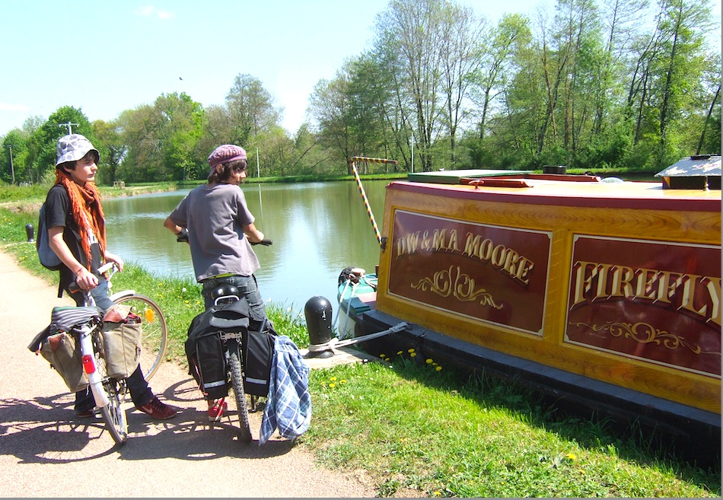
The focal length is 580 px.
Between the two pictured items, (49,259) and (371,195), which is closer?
(49,259)

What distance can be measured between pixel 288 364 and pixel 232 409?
33.8 inches

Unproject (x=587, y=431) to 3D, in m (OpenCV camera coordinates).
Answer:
(1.36, 1.09, 3.50)

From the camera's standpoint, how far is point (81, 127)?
70.9m

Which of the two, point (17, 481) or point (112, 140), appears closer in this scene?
point (17, 481)

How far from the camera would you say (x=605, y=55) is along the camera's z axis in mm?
37188

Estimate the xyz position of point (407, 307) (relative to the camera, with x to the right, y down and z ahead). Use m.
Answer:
(0.42, 0.52, 5.35)

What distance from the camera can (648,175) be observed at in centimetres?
3188

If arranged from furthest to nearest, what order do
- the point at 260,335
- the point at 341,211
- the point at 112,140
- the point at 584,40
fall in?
1. the point at 112,140
2. the point at 584,40
3. the point at 341,211
4. the point at 260,335

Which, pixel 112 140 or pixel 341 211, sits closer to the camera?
pixel 341 211

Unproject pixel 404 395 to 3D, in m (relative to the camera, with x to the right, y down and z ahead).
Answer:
(0.30, 1.00, 4.00)

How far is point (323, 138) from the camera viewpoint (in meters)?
53.0

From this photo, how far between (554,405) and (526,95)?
39.6 m

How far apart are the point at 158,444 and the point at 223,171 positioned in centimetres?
174

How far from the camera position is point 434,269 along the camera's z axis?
16.4 feet

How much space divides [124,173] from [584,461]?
3280 inches

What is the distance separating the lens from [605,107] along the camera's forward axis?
129 ft

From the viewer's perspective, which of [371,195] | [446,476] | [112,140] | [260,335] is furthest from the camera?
[112,140]

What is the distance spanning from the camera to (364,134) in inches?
1923

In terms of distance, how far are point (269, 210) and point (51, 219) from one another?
20683 mm

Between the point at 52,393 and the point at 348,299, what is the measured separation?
10.8 feet

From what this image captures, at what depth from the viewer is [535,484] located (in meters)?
2.83

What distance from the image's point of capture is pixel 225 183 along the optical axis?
383 cm
